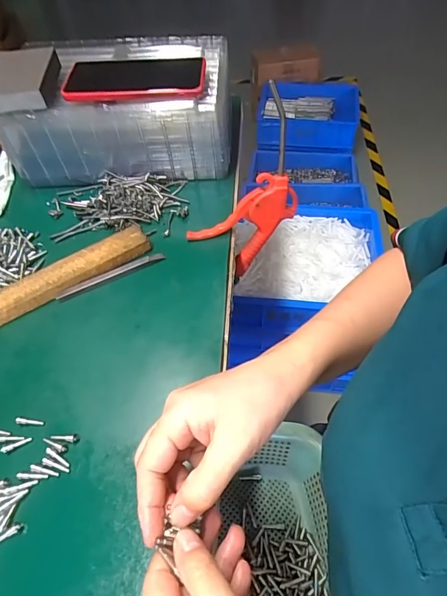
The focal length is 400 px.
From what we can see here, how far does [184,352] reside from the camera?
0.380m

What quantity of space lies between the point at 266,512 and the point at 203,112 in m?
0.434

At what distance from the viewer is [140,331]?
0.396 m

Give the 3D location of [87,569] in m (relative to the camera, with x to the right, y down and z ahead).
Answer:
(-0.097, 0.193, 0.281)

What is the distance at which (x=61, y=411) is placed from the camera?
0.349 metres

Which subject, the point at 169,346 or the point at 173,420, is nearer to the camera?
the point at 173,420

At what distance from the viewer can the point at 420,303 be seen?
236 mm

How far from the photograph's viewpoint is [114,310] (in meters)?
0.408

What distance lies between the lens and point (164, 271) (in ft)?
1.428

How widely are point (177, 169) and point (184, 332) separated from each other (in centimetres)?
22.4

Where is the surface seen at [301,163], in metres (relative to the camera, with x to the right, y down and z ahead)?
(0.301, -0.522, 1.534)

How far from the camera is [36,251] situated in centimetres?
45.8

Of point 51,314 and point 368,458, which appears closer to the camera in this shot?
point 368,458

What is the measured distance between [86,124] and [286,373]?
0.363 m

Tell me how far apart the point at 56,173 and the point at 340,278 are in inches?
22.82

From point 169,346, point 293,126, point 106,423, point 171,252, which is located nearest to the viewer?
point 106,423

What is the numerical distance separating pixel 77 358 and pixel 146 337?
6.8cm

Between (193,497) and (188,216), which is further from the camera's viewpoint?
(188,216)

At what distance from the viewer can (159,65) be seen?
1.510 ft

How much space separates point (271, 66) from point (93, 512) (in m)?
1.709

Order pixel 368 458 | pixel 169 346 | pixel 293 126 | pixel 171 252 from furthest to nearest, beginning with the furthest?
pixel 293 126, pixel 171 252, pixel 169 346, pixel 368 458

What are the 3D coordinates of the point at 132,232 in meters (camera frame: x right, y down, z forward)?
(-0.103, -0.073, 0.446)

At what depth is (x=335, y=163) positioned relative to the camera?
1.540 m
